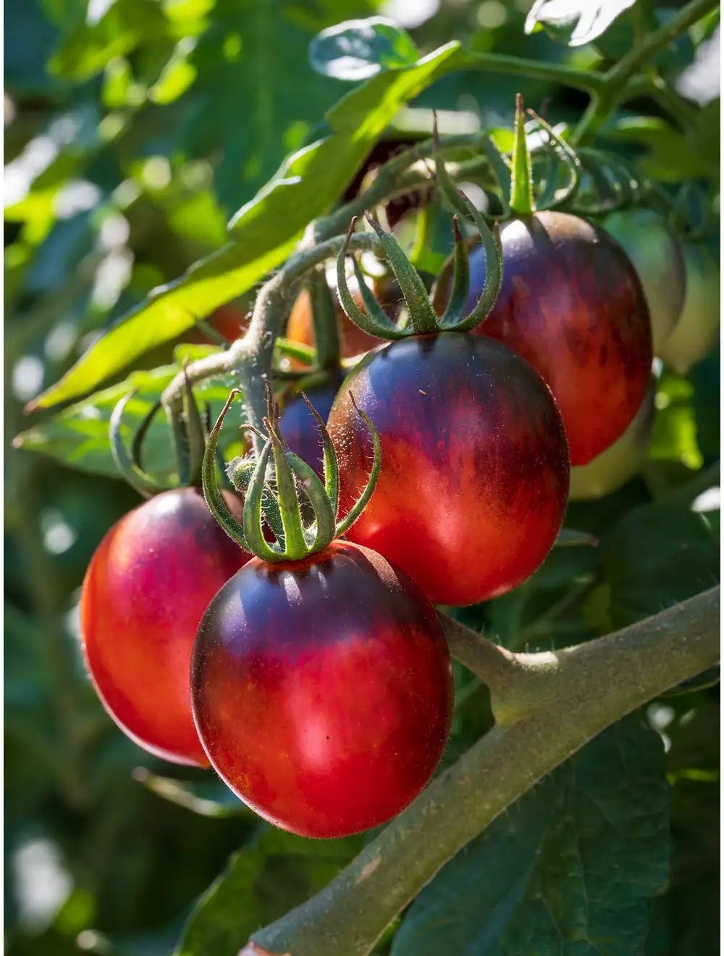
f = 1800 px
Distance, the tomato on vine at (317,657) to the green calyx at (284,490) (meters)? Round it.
0.02
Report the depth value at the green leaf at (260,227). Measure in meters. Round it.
0.32
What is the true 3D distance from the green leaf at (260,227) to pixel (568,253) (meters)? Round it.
0.06
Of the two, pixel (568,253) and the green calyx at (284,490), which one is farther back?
pixel (568,253)
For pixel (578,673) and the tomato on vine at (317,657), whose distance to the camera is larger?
pixel (578,673)
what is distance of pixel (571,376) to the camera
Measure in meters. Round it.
0.29
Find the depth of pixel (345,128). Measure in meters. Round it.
0.32
